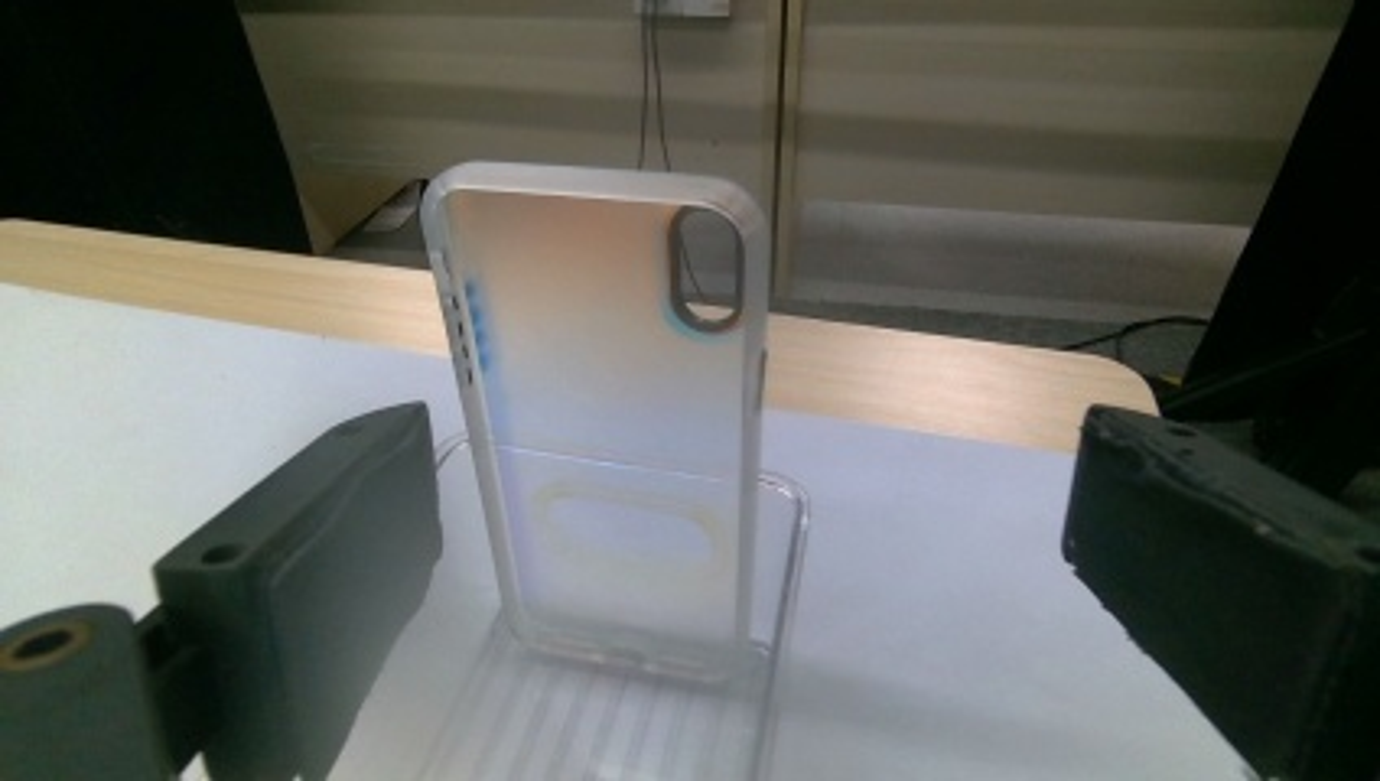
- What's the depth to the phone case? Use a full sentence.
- As far as I can tell, the phone case is 17 centimeters from the camera.
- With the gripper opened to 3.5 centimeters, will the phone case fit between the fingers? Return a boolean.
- false
